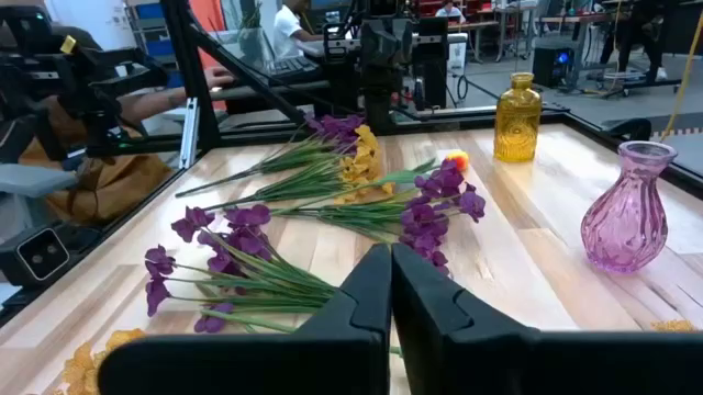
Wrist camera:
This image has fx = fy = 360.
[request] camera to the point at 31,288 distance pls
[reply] Approx. 14.4 inches.
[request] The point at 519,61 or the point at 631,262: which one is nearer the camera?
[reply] The point at 631,262.
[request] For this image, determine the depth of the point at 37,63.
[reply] Approx. 25.3 inches.
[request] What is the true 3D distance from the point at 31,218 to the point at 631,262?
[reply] Approx. 49.3 inches.
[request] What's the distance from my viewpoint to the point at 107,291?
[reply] Approx. 13.7 inches.
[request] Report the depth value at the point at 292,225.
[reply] Approx. 17.0 inches.
